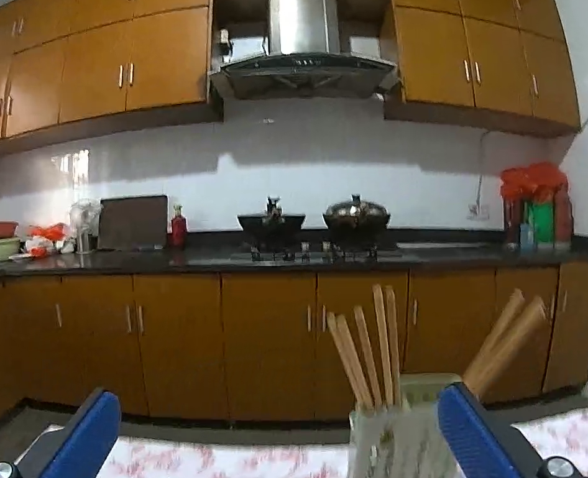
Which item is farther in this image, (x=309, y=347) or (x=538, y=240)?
(x=538, y=240)

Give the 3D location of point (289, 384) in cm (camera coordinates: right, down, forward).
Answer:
(-1.5, 61.3, 154.4)

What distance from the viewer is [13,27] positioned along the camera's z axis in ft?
5.24

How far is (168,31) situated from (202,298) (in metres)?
1.30

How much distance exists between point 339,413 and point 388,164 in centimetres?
132.0

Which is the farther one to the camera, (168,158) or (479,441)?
(168,158)

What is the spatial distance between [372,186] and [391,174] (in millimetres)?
136

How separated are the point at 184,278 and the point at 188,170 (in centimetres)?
78.4

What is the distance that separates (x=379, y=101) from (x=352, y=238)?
0.86 m

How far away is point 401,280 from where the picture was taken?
1.52 metres

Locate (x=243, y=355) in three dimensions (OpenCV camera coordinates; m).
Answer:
(-0.209, 0.479, 1.531)

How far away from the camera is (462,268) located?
1520mm

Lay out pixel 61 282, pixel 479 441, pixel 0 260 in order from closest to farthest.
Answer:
pixel 479 441
pixel 61 282
pixel 0 260

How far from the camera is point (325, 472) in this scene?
0.43m

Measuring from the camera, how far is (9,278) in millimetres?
1496

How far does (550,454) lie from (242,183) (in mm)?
1885

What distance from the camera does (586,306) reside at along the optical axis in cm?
153.0

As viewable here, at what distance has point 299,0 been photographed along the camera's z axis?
168.6 cm

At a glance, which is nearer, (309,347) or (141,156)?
(309,347)

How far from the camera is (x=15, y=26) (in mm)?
1598

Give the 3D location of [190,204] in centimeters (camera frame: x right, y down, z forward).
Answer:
(-56.7, -19.5, 206.3)

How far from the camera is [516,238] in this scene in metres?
1.94

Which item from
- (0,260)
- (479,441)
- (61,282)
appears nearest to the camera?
(479,441)
